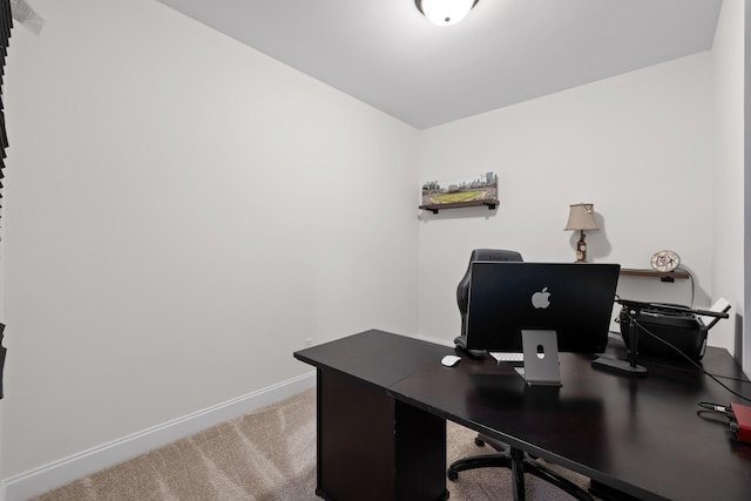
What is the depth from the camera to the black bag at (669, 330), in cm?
141.9
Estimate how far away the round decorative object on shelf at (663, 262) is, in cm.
249.6
